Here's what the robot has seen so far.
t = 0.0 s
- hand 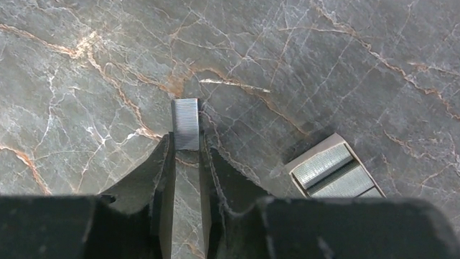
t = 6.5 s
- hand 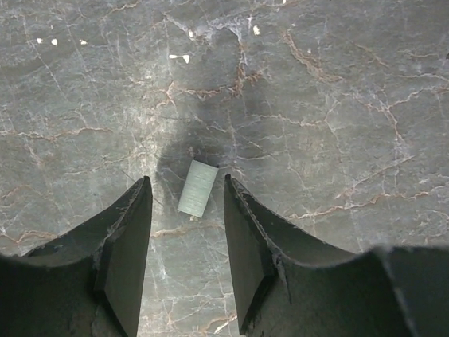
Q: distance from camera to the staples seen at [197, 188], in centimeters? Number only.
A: 15.6
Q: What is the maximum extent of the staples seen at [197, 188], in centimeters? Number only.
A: 2.5
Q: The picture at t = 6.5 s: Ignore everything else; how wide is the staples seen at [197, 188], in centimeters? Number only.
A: 1.3
